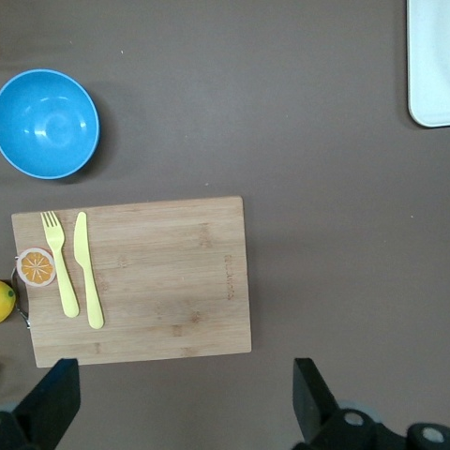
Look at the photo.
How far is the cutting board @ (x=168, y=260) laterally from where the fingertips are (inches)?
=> 2.0 inches left.
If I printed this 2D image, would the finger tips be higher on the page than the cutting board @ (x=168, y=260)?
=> No.
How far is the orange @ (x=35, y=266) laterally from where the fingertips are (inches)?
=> 9.6 inches left.
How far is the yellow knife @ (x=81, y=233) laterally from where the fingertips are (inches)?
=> 6.9 inches left.
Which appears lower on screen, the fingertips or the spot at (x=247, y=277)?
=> The fingertips.
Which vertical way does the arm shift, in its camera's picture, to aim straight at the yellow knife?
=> Up.
